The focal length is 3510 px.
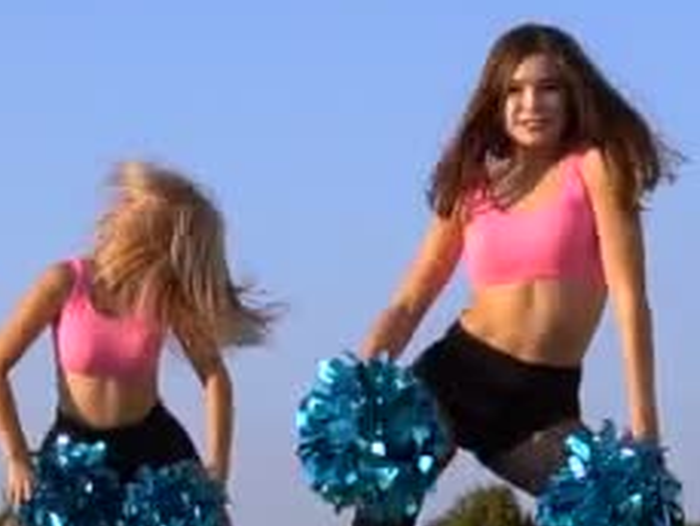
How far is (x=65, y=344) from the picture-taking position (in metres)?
12.7

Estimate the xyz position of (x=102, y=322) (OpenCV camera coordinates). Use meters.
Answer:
(-0.89, 0.21, 12.61)

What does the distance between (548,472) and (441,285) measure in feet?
2.76

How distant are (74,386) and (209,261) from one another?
0.67 m

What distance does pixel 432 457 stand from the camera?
10676 millimetres

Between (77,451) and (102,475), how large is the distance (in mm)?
130

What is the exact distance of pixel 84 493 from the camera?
41.1 feet

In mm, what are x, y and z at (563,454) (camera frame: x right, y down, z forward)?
(646, 577, 10591)

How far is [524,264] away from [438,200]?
1.70 feet

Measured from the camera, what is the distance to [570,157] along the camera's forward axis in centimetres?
1104

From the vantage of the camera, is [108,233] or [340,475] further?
[108,233]

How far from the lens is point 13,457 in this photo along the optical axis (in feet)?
41.5

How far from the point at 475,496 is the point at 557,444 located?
1470 inches

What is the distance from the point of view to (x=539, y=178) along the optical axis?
11.0 metres

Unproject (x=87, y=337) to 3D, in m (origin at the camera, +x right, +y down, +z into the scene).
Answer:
(-0.95, 0.27, 12.63)

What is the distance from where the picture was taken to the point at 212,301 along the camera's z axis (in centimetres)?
1259

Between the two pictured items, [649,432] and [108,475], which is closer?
[649,432]

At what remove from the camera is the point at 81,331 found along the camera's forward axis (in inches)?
497

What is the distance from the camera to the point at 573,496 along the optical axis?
1041 cm

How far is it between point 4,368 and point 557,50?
273cm
